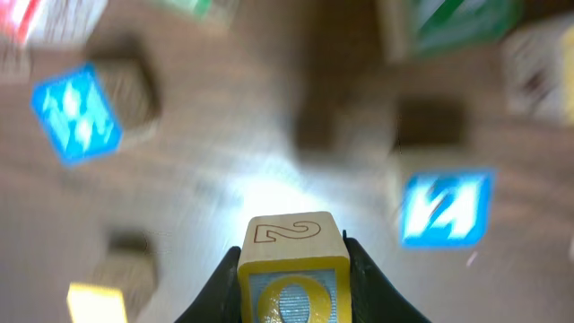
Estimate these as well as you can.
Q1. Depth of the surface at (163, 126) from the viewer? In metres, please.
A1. 0.143 m

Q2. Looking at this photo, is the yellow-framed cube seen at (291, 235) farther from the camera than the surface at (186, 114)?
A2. Nope

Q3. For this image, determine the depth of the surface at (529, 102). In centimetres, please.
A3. 10.9 cm

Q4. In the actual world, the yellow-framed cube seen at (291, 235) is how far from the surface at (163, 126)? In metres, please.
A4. 0.093 m

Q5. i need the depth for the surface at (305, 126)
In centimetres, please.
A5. 13.5 cm

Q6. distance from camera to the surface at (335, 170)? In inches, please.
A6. 5.5 in

